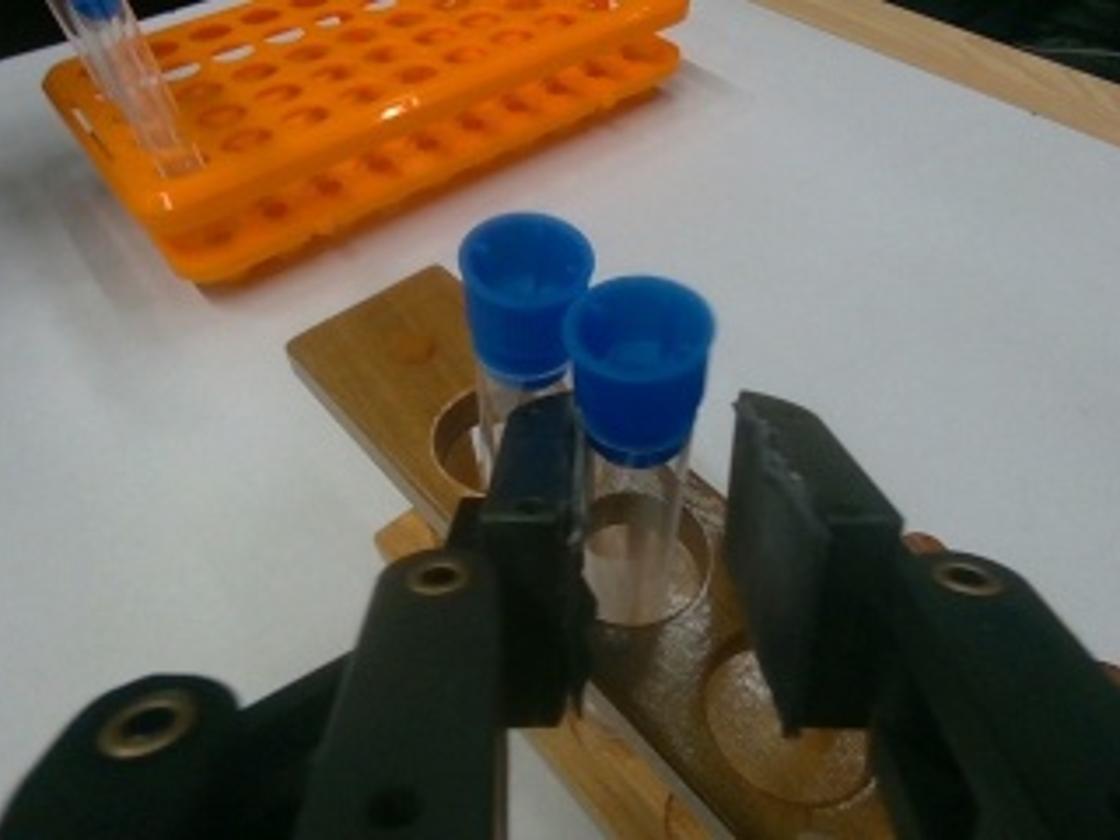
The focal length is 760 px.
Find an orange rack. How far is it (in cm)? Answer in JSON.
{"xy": [351, 99], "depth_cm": 28.3}
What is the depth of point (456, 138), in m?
0.303
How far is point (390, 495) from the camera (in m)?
0.222
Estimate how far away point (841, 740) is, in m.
0.082
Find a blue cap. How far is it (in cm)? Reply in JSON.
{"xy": [638, 323], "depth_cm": 7.6}
